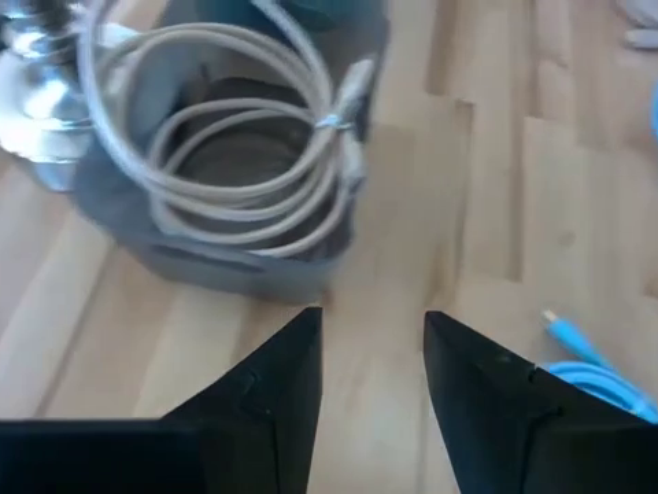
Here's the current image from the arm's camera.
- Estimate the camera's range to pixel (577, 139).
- 14.3 inches
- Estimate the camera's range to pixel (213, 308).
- 10.9 inches
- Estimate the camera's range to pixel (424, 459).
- 9.8 inches
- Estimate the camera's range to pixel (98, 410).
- 9.7 inches
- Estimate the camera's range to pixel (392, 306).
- 11.3 inches
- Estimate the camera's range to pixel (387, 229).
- 12.3 inches
